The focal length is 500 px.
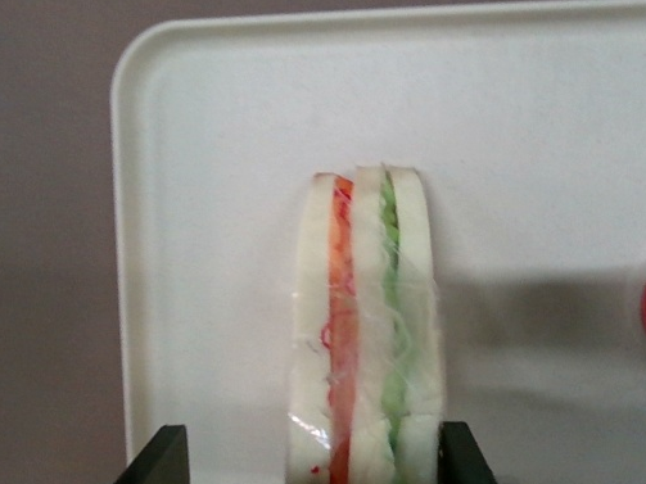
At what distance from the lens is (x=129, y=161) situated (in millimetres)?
234

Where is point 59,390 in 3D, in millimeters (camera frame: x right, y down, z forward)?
(-138, 78, 265)

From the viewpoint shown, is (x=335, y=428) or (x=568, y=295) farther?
(x=568, y=295)

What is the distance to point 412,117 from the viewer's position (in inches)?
8.19

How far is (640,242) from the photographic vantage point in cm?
19.3

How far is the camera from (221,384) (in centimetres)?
24.0

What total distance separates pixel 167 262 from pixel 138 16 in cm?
11.4

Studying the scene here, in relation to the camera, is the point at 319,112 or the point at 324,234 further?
the point at 319,112

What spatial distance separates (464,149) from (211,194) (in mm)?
114

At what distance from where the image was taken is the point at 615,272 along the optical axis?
0.642 ft

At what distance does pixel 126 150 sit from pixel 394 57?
0.417 feet

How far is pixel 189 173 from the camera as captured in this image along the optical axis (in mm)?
233

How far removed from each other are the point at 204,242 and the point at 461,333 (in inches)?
4.86

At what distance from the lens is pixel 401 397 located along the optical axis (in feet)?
0.441

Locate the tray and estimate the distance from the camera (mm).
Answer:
(550, 131), 196 mm

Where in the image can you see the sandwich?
(364, 349)

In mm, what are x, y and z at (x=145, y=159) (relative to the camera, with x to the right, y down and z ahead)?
(-82, -38, 236)

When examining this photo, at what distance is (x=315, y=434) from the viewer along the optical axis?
13.4 centimetres

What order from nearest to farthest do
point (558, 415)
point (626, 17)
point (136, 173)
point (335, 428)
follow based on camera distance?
point (335, 428) → point (626, 17) → point (558, 415) → point (136, 173)
